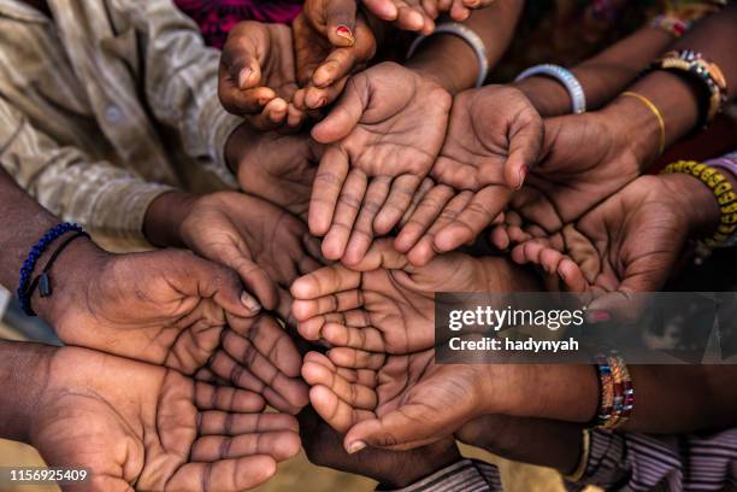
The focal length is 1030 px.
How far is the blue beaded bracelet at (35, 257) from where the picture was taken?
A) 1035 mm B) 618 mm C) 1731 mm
B
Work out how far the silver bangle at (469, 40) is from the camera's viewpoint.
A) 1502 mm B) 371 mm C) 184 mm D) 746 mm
D
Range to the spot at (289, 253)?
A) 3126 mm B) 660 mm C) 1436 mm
B
